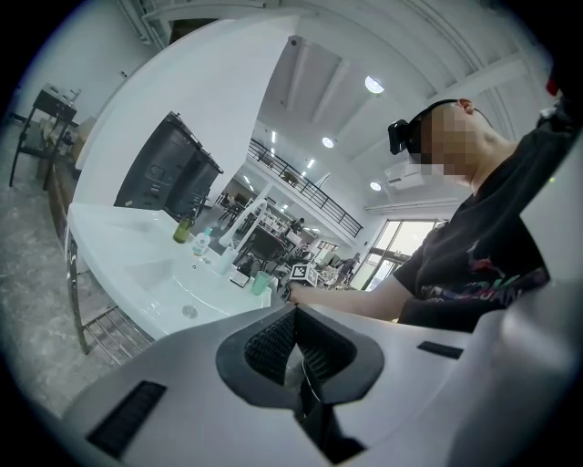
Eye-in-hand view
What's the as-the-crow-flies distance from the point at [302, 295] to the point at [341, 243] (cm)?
640.6
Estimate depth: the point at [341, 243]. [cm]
641.4
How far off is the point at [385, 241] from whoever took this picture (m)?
5.106
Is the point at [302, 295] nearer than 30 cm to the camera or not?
No
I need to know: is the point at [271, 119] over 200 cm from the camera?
Yes
